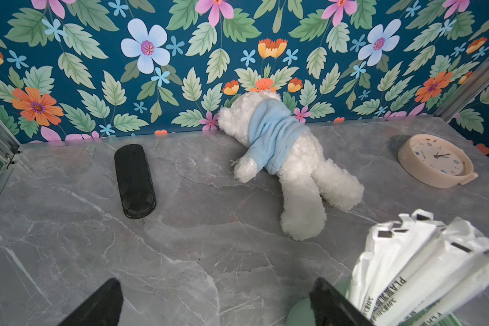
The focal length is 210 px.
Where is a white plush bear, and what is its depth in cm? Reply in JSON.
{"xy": [309, 174], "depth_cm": 37.6}
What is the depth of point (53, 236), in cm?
35.7
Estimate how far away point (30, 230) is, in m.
0.360
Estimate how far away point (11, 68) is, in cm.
38.0
